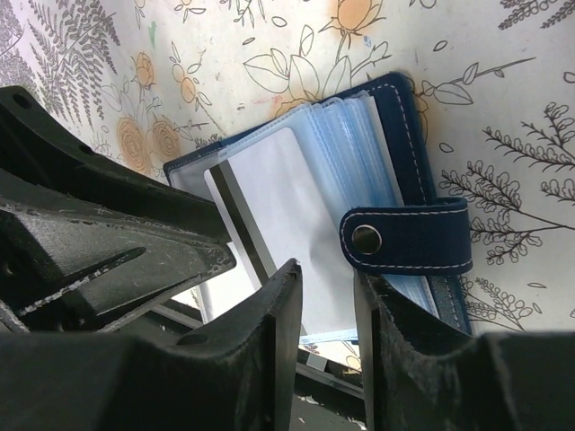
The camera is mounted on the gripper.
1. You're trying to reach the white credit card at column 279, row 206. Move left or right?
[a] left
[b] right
[a] left
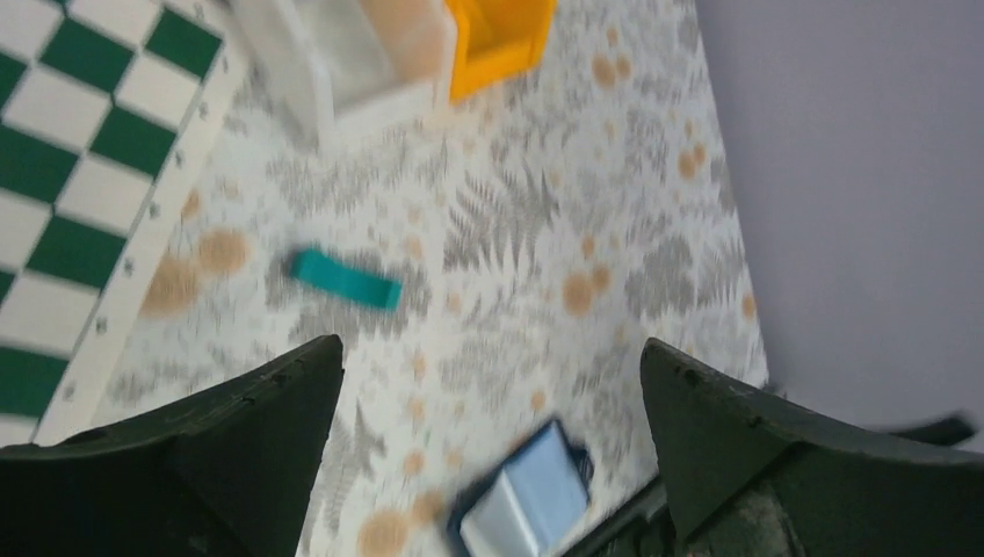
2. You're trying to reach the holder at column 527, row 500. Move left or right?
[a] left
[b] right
[b] right
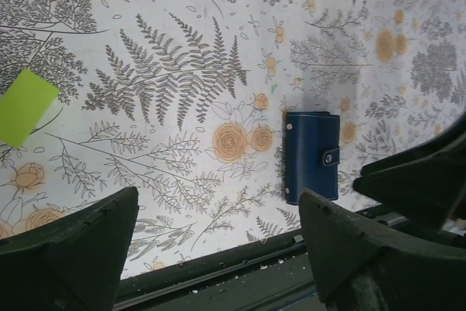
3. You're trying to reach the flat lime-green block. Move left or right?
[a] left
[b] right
[a] left
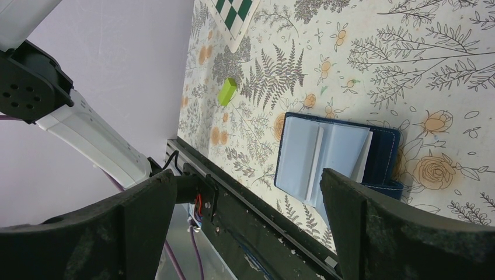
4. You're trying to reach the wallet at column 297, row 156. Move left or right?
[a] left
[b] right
[b] right
